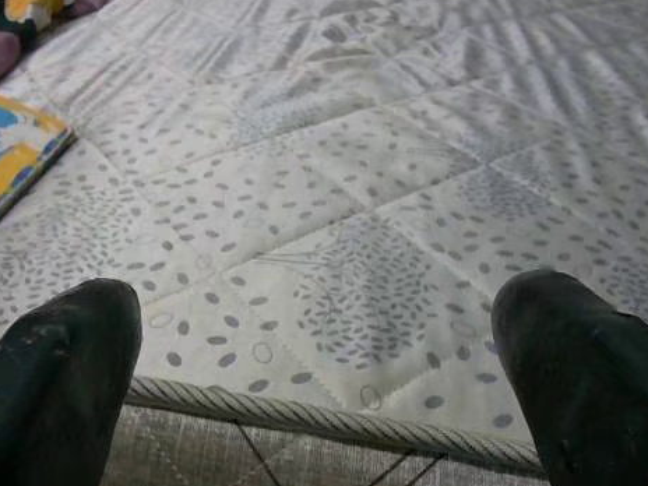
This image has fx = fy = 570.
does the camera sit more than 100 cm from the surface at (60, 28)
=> no
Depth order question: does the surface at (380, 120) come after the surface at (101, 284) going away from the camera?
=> yes
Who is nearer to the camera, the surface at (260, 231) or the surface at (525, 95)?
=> surface at (260, 231)
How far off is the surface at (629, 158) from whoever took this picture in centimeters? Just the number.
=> 40.0
